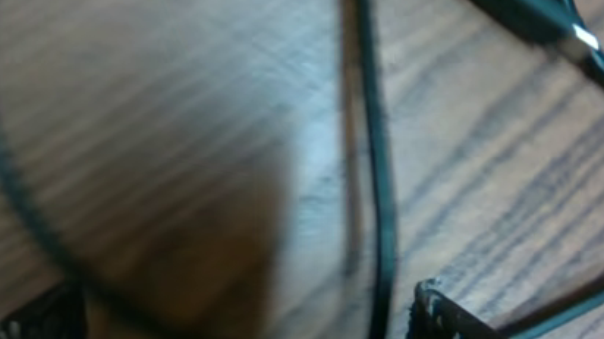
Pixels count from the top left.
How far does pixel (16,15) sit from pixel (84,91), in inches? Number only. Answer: 1.0
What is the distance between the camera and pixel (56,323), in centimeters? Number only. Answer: 8.0
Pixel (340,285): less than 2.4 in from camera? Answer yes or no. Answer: No
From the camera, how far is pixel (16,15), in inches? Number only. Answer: 4.2
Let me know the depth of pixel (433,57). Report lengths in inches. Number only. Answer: 4.8
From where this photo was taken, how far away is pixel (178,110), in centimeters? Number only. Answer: 11.3
